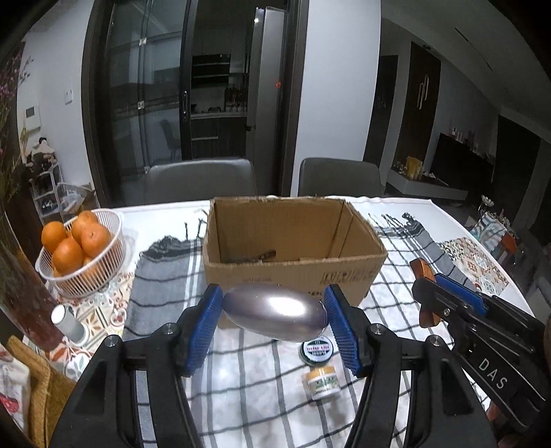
Q: Does the dark round tin located at (317, 350) sit beyond the 20 cm mark from the camera? (Y/N)
A: Y.
Q: Does the small cream jar located at (322, 383) sit beyond the 30 cm mark from the camera? (Y/N)
A: N.
Q: Does the open cardboard box located at (293, 272) sit beyond the 50 cm mark from the camera? (Y/N)
A: N.
Q: Does point (316, 113) sit beyond the 250 cm mark from the camera? (Y/N)
A: N.
Q: Does point (223, 89) sit beyond the 500 cm mark from the camera? (Y/N)
A: N.
Q: Does point (290, 96) sit beyond the 200 cm mark from the camera? (Y/N)
A: N.
Q: Is point (288, 385) nearer than 40 cm to the camera or not? (Y/N)
A: Y.
